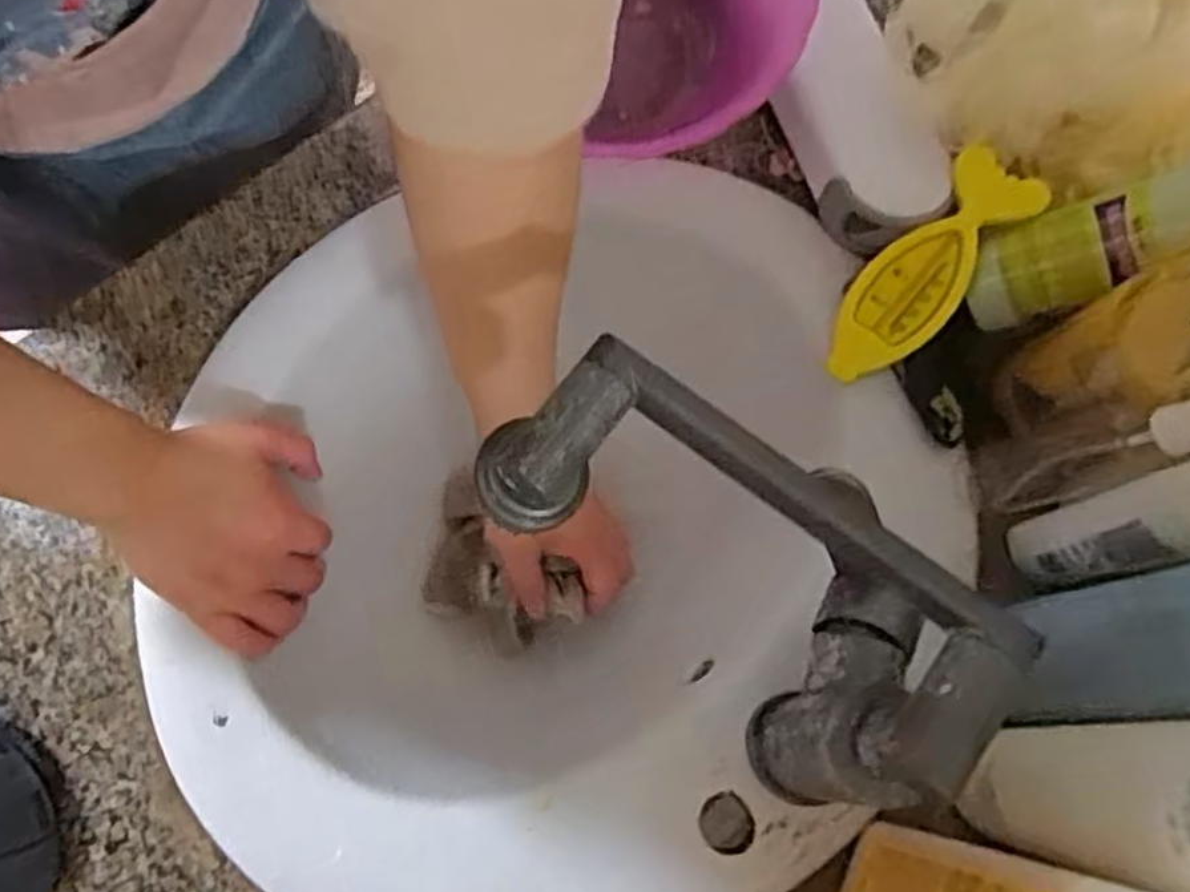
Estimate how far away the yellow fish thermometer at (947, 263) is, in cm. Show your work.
Opposite edges: (1015, 173), (836, 378)
Actual span ≈ 15.6 cm
Apparent span = √((1015 − 836)² + (378 − 173)²) = 272 px
Focal length ≈ 870 px
Depth = focal length × actual span ÷ apparent span = 870 × 15.6 ÷ 272 = 49.9 cm
